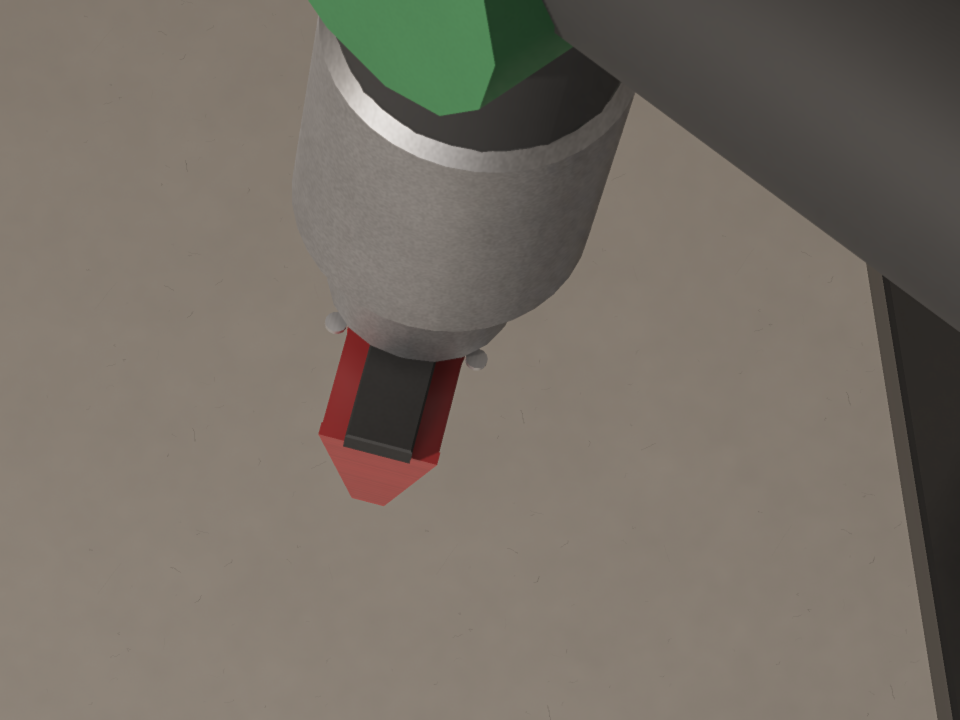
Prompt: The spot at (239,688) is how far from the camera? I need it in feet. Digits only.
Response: 6.9

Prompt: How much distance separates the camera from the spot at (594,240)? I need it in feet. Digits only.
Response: 7.5

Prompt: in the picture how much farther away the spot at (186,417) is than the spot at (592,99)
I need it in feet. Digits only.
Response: 5.1

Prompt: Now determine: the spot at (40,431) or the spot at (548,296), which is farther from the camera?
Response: spot at (40,431)

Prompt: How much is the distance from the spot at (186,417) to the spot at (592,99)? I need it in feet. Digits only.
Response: 5.2

